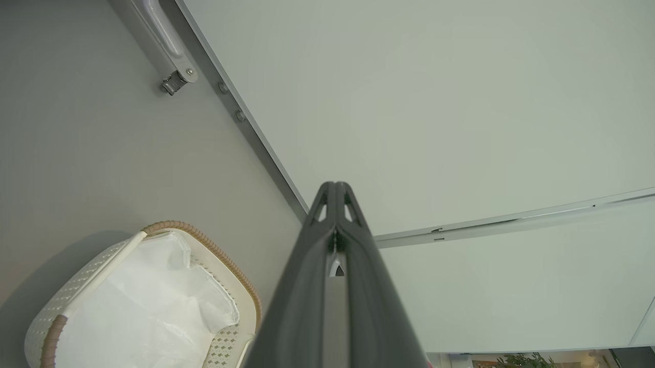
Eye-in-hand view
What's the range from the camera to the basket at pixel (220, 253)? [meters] Approximately 0.422 meters.
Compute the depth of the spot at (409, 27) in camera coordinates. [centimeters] Roughly 51.6 centimeters from the viewpoint.
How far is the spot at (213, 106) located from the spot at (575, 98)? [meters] Approximately 0.874 meters.
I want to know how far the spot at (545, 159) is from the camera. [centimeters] It's roughly 62.0 centimeters from the lens.
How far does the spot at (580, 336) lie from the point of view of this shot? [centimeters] 105.7 centimeters.
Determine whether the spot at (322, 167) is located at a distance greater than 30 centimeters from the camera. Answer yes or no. yes
